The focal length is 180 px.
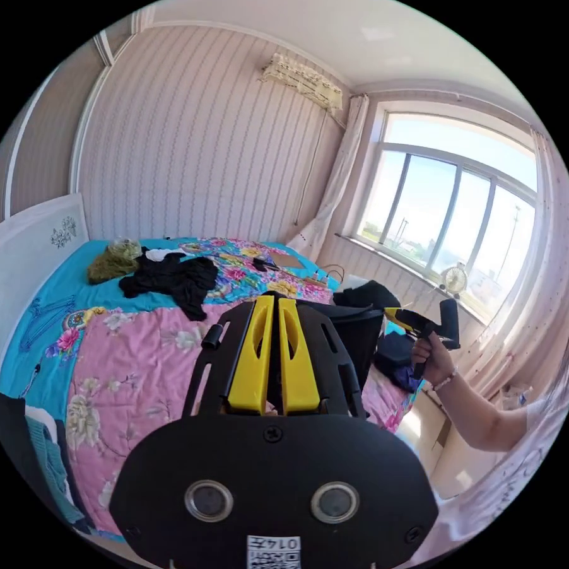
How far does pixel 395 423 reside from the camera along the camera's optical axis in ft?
1.75

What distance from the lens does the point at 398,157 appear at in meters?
1.68

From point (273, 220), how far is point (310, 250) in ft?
2.18

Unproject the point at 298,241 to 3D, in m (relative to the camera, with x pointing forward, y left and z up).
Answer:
(2.342, -0.190, 0.571)

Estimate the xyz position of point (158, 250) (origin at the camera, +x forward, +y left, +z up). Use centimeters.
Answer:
(120.9, 101.4, 29.2)

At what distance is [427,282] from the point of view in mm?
1431

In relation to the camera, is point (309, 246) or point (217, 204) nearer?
point (217, 204)

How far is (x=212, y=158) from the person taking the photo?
1488mm

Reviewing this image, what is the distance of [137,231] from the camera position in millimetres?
1424

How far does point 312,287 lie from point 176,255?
112.8 cm

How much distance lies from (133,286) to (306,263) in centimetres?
158.9

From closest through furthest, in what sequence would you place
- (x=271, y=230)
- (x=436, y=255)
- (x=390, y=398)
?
1. (x=390, y=398)
2. (x=436, y=255)
3. (x=271, y=230)

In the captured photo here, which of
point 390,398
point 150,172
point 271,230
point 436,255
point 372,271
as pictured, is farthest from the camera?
point 271,230

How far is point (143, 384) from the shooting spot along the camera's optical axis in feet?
1.36

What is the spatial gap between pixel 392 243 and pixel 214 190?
2163mm

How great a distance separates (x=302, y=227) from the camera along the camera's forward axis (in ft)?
8.23

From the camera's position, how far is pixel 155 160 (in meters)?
1.20

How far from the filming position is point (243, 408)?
56 mm

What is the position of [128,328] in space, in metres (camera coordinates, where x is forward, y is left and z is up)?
(0.565, 0.670, -0.180)

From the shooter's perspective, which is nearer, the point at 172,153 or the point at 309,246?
the point at 172,153

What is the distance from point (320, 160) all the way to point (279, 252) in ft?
4.75

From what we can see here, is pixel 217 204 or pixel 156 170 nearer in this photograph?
pixel 156 170

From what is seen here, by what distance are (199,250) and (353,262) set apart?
5.923 ft
